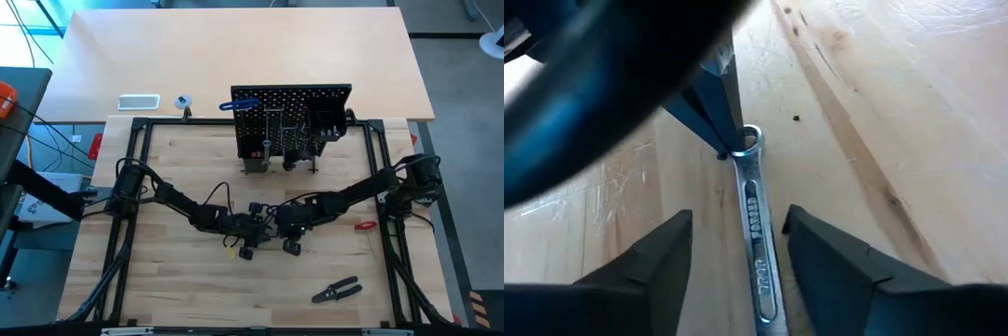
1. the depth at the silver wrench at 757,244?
9.8 cm.
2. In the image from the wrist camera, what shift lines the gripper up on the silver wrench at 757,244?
Right: 0.3 cm, then down: 0.1 cm.
